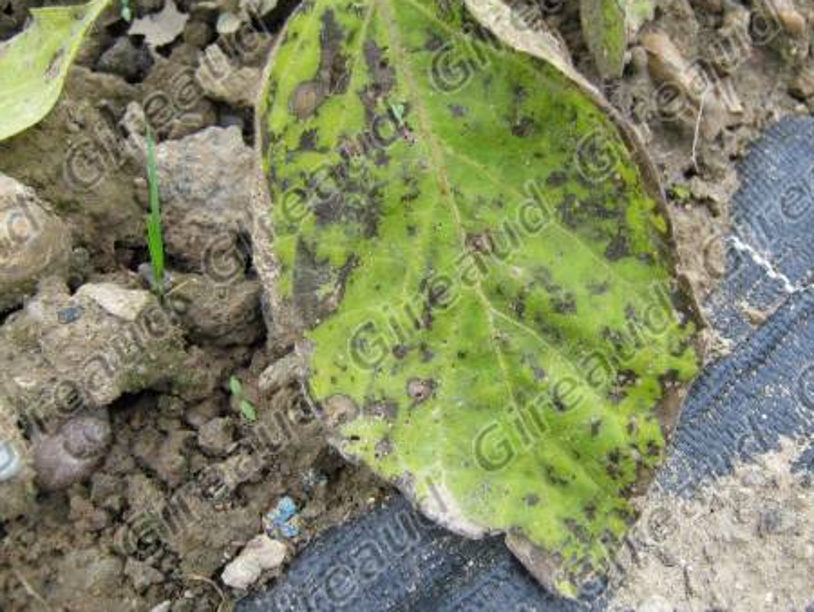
1. Jaw opening for the thin green shoot located at (154, 219) (cm)? Leave out the unit.
0.3
2. What's the span of the pebble located at (71, 451) along its longest direction (cm)? Leave out the unit.
2.4
3. What distance separates the twig located at (699, 131) from the pebble located at (71, 451) (cm)? Leave out the unit.
19.6
4. Please, the length of the thin green shoot located at (154, 219) (cm)? Leave out the unit.
4.5
